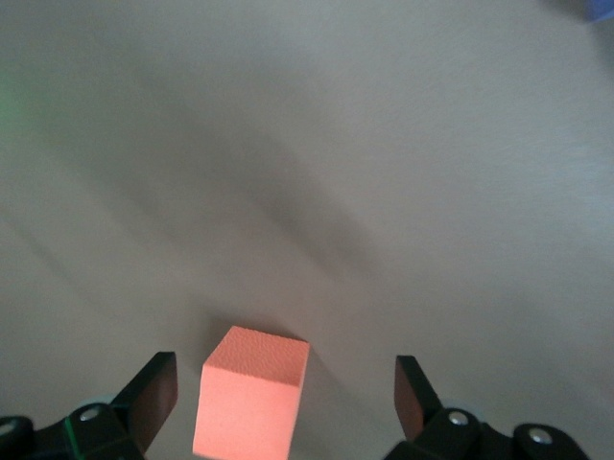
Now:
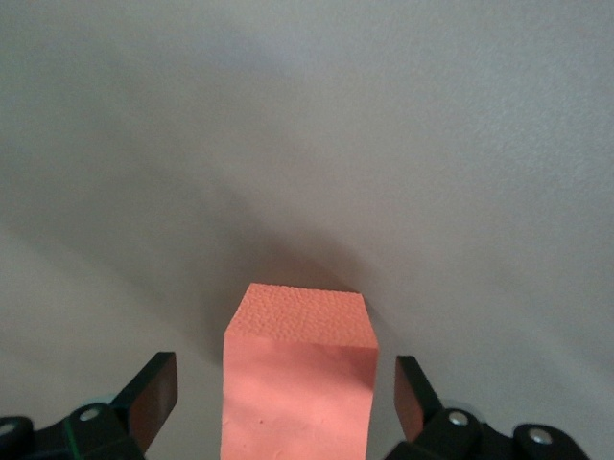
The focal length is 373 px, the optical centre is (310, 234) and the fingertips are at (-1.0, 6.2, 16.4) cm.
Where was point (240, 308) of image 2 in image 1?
[219, 346]
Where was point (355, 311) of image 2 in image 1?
[296, 358]
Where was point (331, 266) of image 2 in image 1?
[290, 320]
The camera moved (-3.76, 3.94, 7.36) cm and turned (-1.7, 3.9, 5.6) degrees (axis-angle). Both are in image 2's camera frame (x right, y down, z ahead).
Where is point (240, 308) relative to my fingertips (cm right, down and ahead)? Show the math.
Match in image 1: (219, 346)
Lens distortion: small
Corrected for the turn = (219, 346) rotated by (1.7, -3.9, -5.6) degrees = (204, 346)
Shift in y = 346 - 308 = 38 px
Pixels from centre = 346 - 234 = 112 px
Depth = (focal length * move down - pixels from centre * move ahead) / shift = (373 * 3.94 - 112 * 7.36) / 38 = (1469.62 - 824.32) / 38 = 645.3 / 38 = 17.0 cm
Right of the camera = (x - centre x) * depth / focal length = (240 - 310) * 17.0 / 373 = -3.2 cm
Down from the camera = (y - centre y) * depth / focal length = (308 - 234) * 17.0 / 373 = 3.4 cm
From the fingertips = (right, down, depth) - fingertips = (-3.2, 3.4, 17.0) - (-1.0, 6.2, 16.4) = (-2.2, -2.8, 0.6) cm
Between the fingers? no
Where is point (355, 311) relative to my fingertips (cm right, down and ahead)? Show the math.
Match in image 1: (296, 358)
Lens distortion: small
Corrected for the turn = (296, 358) rotated by (1.7, -3.9, -5.6) degrees = (282, 348)
Shift in x = 282 - 355 = -73 px
Pixels from centre = 282 - 310 = -28 px
Depth = (focal length * move right - pixels from centre * move ahead) / shift = (373 * (-3.76) - (-28) * 7.36) / (-73) = (-1402.48 - (-206.08)) / (-73) = -1196.4 / (-73) = 16.4 cm
Right of the camera = (x - centre x) * depth / focal length = (355 - 310) * 16.4 / 373 = 2.0 cm
Down from the camera = (y - centre y) * depth / focal length = (311 - 234) * 16.4 / 373 = 3.4 cm
From the fingertips = (right, down, depth) - fingertips = (2.0, 3.4, 16.4) - (-1.0, 6.2, 16.4) = (3.0, -2.8, 0.0) cm
Between the fingers? no
